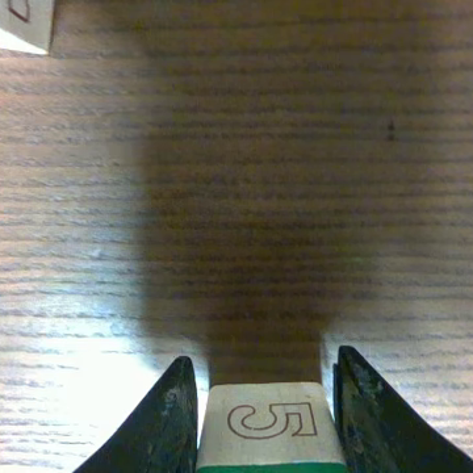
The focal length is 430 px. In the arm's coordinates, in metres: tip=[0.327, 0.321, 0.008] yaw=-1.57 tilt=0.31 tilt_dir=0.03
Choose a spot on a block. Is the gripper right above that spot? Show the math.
Block: at (268, 434)
Where the gripper would land: (253, 391)
Error right in the picture: about 0.003 m
Error up in the picture: about 0.000 m
Picture right, in the arm's axes = (cos(yaw), sin(yaw)) = (cos(-1.57), sin(-1.57)) = (0.001, -1.000)
Picture up, in the arm's axes = (-sin(yaw), cos(yaw)) = (1.000, 0.001)
Move = error right * picture right + error up * picture up = 0.003 * (0.001, -1.000) + 0.000 * (1.000, 0.001) = (0.000, -0.003) m
Goal = tip + move = (0.327, 0.321) + (0.000, -0.003) = (0.327, 0.318) m
Distance to move = sqrt(0.000^2 + (-0.003)^2) = 0.003 m
Lined up (within 0.02 m)? 0.003 < 0.02, so yes
